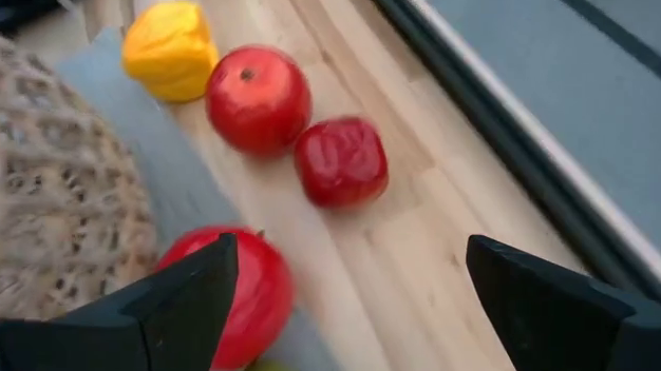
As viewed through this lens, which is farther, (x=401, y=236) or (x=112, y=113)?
(x=112, y=113)

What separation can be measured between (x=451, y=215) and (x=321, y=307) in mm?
106

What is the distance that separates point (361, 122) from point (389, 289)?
0.356 ft

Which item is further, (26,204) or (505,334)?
(26,204)

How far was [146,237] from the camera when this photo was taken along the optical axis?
0.197 meters

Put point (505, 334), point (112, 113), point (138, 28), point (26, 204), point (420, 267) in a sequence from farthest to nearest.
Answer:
point (112, 113)
point (138, 28)
point (420, 267)
point (26, 204)
point (505, 334)

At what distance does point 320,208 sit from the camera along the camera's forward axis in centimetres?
25.0

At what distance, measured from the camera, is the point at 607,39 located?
3.881ft

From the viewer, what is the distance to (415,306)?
0.211 m

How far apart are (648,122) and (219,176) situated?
1322 millimetres

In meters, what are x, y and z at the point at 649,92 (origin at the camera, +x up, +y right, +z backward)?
(0.295, 1.008, -1.083)

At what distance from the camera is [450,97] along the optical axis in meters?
0.266

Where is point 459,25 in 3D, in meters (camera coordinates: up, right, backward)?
(0.619, 0.501, -1.323)

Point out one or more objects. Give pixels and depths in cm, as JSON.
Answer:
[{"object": "lemon", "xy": [171, 50], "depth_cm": 27.8}, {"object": "red apple", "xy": [258, 99], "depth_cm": 22.6}, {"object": "red pepper", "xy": [341, 160], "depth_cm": 21.4}]

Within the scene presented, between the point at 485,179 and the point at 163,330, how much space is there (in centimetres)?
22.3

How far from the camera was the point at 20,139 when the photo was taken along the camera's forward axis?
0.134 meters

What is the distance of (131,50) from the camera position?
0.281m

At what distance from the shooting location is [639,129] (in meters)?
1.043
